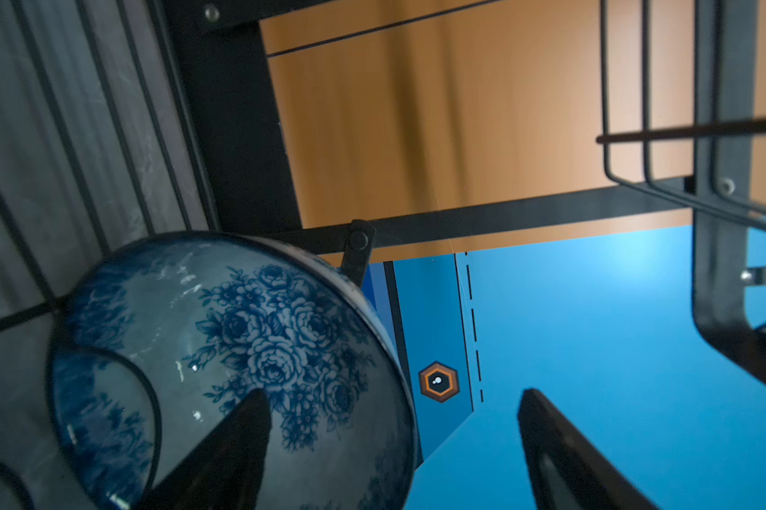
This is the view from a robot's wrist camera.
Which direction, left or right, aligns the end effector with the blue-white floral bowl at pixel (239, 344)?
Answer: Left.
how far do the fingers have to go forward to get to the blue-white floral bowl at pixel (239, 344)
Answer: The blue-white floral bowl at pixel (239, 344) is 37 mm ahead.
